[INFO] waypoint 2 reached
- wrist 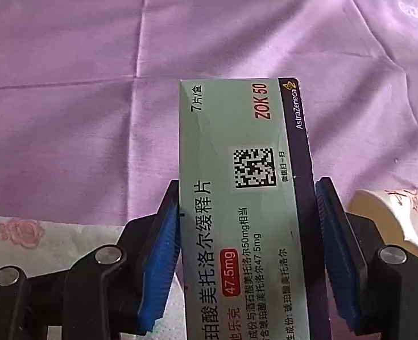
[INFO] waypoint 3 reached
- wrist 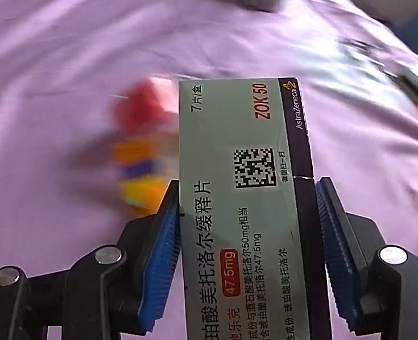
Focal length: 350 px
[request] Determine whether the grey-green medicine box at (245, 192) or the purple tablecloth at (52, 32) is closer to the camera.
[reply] The grey-green medicine box.
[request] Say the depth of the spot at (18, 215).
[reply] 19.6 cm.
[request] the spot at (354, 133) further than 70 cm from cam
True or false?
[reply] False.
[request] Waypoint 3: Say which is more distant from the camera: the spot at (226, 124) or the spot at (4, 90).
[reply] The spot at (4, 90).
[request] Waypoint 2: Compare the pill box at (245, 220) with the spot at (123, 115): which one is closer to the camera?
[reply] The pill box at (245, 220).
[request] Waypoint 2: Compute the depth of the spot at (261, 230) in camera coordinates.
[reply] 10.5 cm.
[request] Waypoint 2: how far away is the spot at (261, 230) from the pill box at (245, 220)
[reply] 0.5 cm.
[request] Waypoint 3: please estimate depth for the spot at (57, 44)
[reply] 31.0 cm.
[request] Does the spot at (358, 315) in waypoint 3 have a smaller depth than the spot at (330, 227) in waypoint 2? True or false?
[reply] True.
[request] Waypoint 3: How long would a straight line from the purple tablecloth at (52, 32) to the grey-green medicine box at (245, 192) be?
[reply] 31.1 cm.
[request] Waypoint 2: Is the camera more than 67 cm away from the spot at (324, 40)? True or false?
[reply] False.
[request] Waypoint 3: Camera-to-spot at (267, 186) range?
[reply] 10.8 cm.
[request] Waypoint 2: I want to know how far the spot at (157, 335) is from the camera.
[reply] 13.8 cm.
